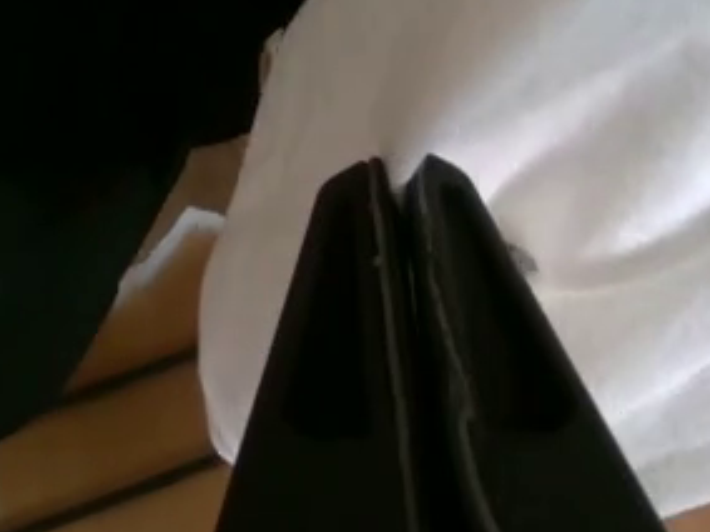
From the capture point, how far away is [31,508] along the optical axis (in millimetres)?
1201

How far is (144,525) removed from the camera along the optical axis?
3.943 ft

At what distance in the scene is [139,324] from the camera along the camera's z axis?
131.4cm

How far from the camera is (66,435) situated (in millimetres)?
1248

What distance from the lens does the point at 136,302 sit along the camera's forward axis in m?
1.32
